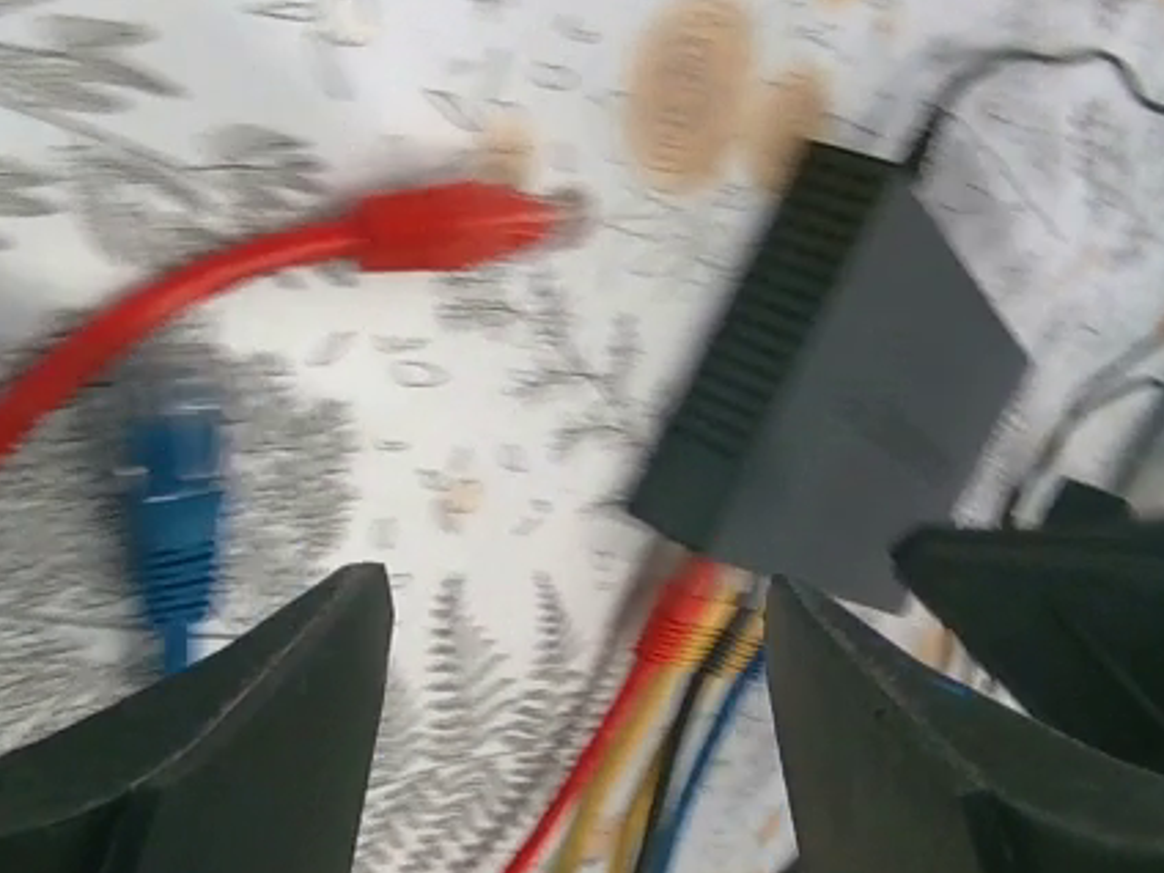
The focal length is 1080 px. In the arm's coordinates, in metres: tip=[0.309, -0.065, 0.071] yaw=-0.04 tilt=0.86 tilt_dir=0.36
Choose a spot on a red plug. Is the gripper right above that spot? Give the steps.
Red plug: pixel (454, 226)
Going straight down, the gripper lands at: (326, 440)
Error right in the picture ≈ 0.021 m
Error up in the picture ≈ 0.036 m
Picture right, in the arm's axes = (cos(yaw), sin(yaw)) = (cos(-0.04), sin(-0.04)) = (0.999, -0.040)
Picture up, in the arm's axes = (-sin(yaw), cos(yaw)) = (0.040, 0.999)
Move = error right * picture right + error up * picture up = 0.021 * (0.999, -0.040) + 0.036 * (0.040, 0.999) = (0.022, 0.035) m
Goal = tip + move = (0.309, -0.065) + (0.022, 0.035) = (0.331, -0.030) m
Distance to move = sqrt(0.022^2 + 0.035^2) = 0.041 m
Lined up (within 0.02 m)? 0.041 >= 0.02, so no
